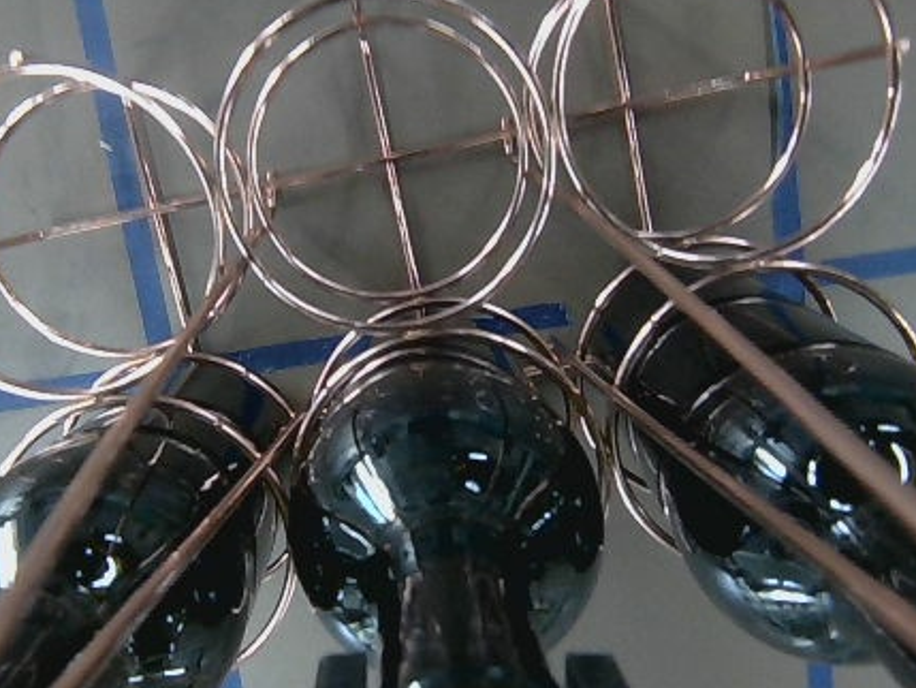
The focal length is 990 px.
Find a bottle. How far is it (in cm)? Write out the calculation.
Pixel: (445, 528)
Endpoints: (336, 631), (600, 539)
Apparent span = sqrt((600 - 336)**2 + (631 - 539)**2) = 280 px
Physical span ~ 5.5 cm
Depth = focal length * physical span / apparent span = 990 * 5.5 / 280 = 19.4 cm
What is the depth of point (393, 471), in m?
0.191
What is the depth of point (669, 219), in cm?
36.4
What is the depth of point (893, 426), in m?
0.205
